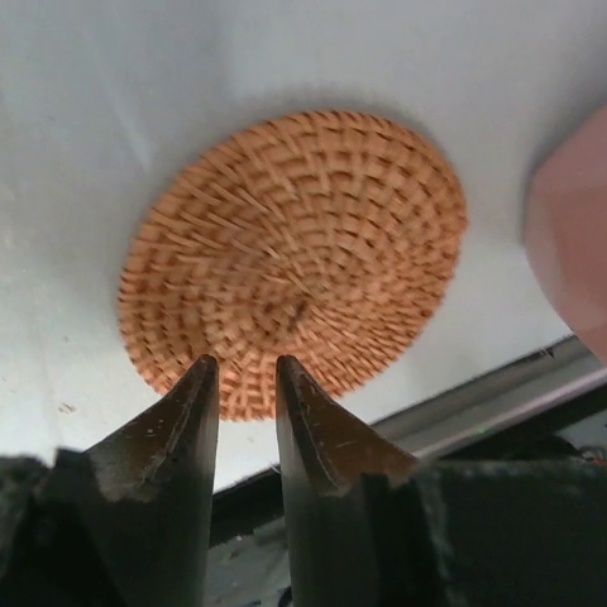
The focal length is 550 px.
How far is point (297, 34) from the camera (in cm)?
11.2
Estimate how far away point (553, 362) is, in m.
0.223
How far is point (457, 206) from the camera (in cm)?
15.0
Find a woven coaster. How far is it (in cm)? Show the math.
Pixel: (294, 253)
Edge pixels: (118, 316), (465, 207)
Apparent span = √((465 − 118)² + (316 − 207)²) = 364 px
Actual span ≈ 9.9 cm
Depth = focal length × actual span / apparent span = 550 × 9.9 / 364 = 15.0 cm
